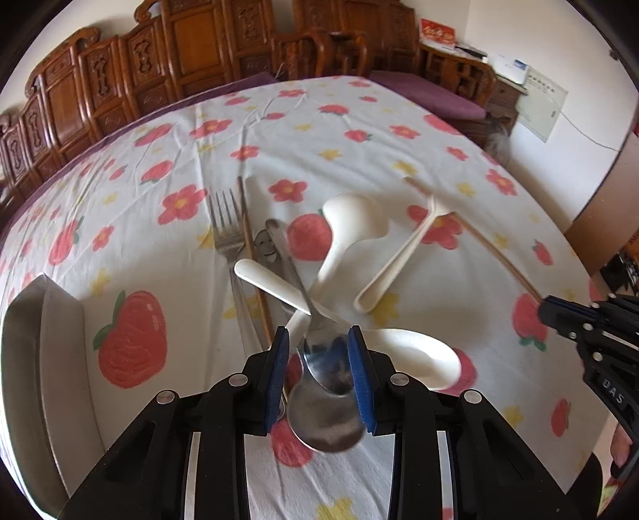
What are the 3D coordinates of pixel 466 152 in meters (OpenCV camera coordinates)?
(0.217, -0.177, 0.283)

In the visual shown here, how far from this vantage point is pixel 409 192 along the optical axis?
0.222 meters

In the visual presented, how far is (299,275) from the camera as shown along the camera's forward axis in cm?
17.1

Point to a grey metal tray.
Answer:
(24, 360)

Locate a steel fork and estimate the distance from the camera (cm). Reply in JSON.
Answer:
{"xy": [227, 223], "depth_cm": 19.6}

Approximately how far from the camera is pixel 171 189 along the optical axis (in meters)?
0.225

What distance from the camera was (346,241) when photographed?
16.6cm

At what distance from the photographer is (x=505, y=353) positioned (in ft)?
0.455

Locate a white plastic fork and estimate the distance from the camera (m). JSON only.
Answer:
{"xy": [399, 260], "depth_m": 0.179}

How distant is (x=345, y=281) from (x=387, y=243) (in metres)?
0.050

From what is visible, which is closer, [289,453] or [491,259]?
[289,453]

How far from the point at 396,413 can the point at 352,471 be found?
0.080m

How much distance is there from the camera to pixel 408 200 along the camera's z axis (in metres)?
0.216

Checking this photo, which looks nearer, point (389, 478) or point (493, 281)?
point (389, 478)

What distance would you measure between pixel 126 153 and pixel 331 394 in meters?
0.476

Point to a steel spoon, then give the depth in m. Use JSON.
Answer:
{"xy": [326, 367], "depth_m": 0.122}

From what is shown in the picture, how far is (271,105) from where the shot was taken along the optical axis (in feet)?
1.121

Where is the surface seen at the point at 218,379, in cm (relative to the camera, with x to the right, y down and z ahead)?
(-6.2, 6.6, 13.2)

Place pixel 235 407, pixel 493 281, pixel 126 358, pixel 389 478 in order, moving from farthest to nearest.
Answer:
pixel 493 281, pixel 126 358, pixel 389 478, pixel 235 407

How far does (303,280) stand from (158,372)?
0.123 meters

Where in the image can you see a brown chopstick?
(251,256)

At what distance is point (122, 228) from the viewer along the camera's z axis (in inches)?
7.83
